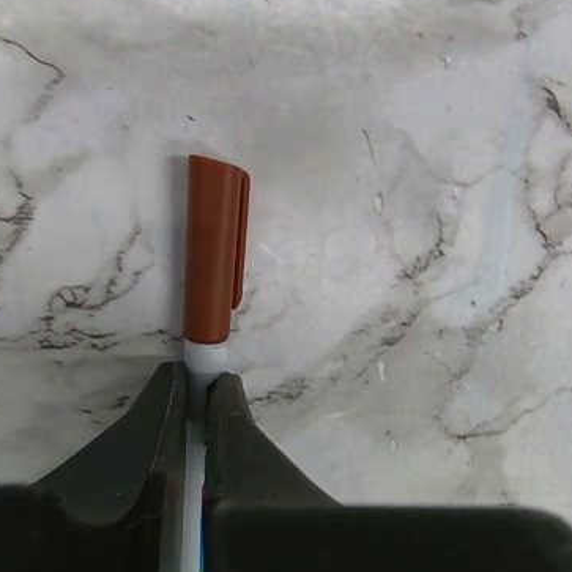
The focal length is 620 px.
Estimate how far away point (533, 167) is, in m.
0.161
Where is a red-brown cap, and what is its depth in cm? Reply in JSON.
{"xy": [219, 185], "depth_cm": 13.3}
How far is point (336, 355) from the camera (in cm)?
16.3
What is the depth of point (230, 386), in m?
0.130
